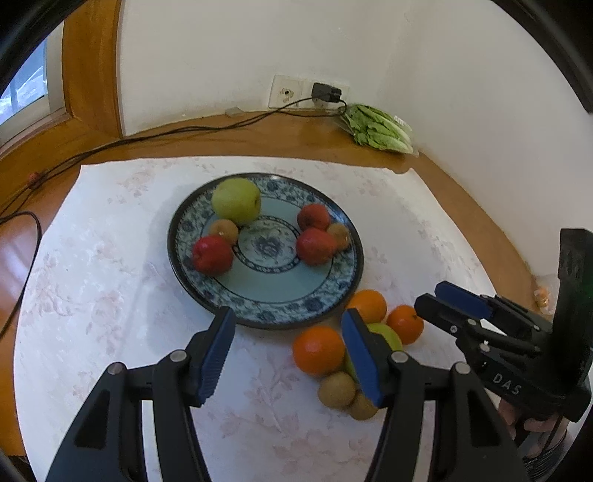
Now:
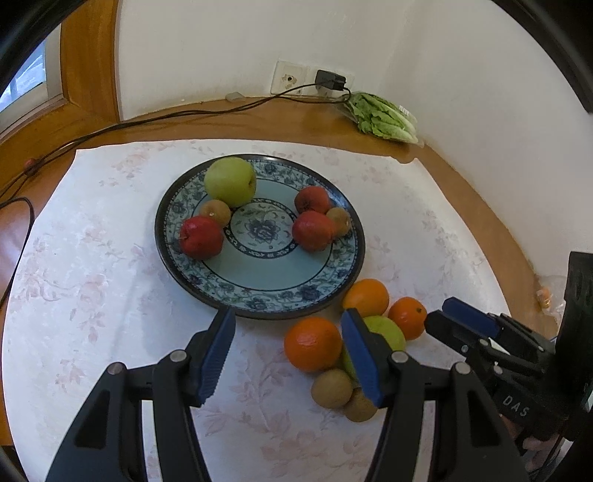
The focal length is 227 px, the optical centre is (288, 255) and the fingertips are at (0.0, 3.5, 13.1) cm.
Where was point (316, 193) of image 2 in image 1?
[317, 210]
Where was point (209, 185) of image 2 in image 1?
[217, 206]
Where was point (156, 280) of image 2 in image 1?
[171, 295]
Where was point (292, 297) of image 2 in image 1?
[298, 308]
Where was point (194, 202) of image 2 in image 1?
[202, 220]
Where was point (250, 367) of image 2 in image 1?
[261, 373]
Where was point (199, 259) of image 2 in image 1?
[211, 275]
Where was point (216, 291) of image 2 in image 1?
[228, 305]
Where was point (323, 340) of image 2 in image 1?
[327, 347]
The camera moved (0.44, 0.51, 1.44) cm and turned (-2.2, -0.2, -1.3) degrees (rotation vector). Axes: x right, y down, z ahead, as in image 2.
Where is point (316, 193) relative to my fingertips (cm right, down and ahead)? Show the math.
In image 1: (317, 210)
Lens distortion: small
Without the rotation = (317, 210) rotated by (2.2, 0.2, 1.3) degrees = (319, 202)
Disparity in y = 202 - 193 = 9 px, too small to triangulate
Estimated depth: about 19.1 cm
Right of the camera: about 2.4 cm
Down from the camera: about -5.4 cm
From the fingertips = (right, down, depth) - fingertips = (2.4, -5.4, 19.1) - (0.0, 3.5, 13.1) = (2.4, -8.9, 6.0) cm
If I closed now, would that point be between the fingertips? no
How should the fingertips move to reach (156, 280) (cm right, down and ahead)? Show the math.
In image 1: (171, 295)
Lens distortion: too large to triangulate
Estimated depth: about 14.4 cm
Right of the camera: about -9.5 cm
Down from the camera: about 1.8 cm
From the fingertips = (right, down, depth) - fingertips = (-9.5, 1.8, 14.4) - (0.0, 3.5, 13.1) = (-9.5, -1.7, 1.3) cm
If I closed now, would that point be between the fingertips? no
